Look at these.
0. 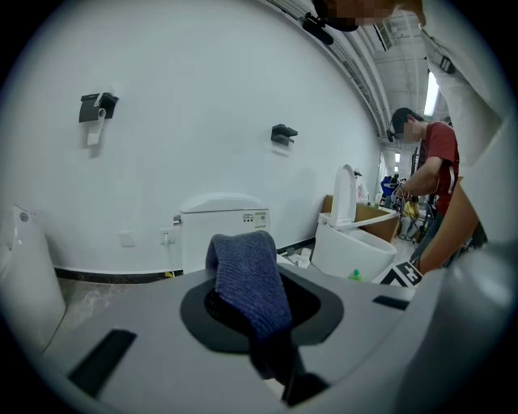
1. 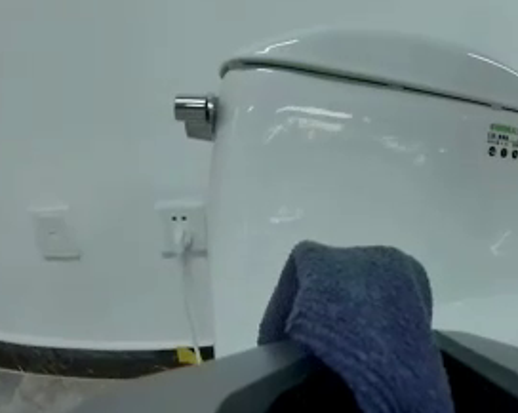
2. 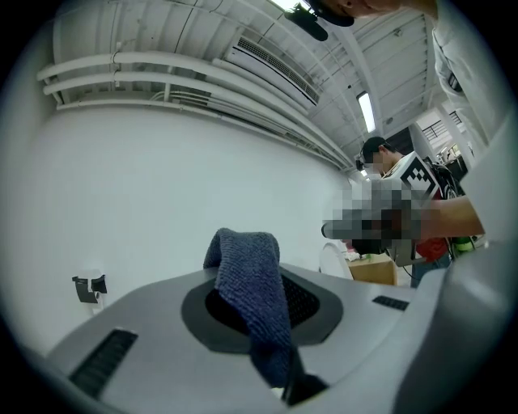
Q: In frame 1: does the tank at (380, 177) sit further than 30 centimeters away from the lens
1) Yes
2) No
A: 2)
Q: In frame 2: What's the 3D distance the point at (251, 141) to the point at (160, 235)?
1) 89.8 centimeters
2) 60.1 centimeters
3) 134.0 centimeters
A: 3)
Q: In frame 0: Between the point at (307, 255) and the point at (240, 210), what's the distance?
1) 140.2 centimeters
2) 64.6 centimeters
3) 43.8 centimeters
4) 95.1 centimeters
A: 4)
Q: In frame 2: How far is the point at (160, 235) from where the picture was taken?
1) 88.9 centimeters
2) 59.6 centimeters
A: 2)
